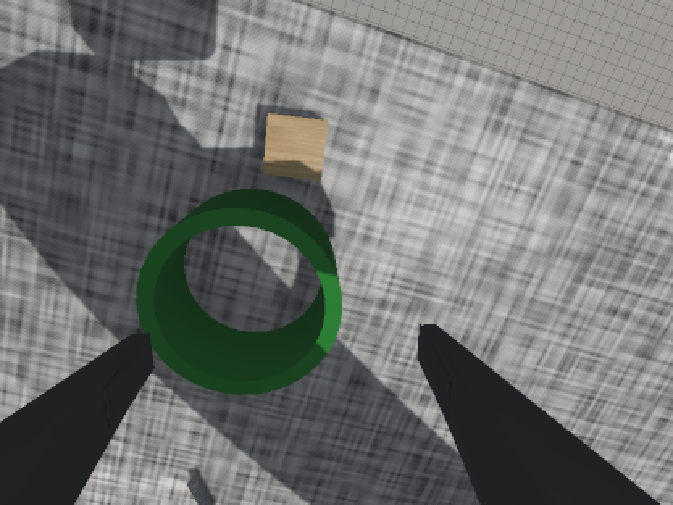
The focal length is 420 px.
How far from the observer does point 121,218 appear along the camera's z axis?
0.221 meters

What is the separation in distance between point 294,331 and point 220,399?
0.072m

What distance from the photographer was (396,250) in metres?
0.235

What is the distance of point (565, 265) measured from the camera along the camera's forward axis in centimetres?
24.4

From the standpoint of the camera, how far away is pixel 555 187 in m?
0.230

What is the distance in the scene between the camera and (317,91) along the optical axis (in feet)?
0.680

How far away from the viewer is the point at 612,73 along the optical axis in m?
0.996

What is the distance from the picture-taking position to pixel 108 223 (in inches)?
8.70

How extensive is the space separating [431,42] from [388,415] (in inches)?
35.71

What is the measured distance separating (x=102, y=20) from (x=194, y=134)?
63 millimetres

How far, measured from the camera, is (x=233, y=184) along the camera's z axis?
21.9cm

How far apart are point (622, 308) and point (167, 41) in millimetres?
287

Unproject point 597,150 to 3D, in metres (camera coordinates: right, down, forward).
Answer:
(0.136, -0.053, 0.225)

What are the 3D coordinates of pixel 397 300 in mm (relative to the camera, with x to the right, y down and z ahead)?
(35, 28, 245)
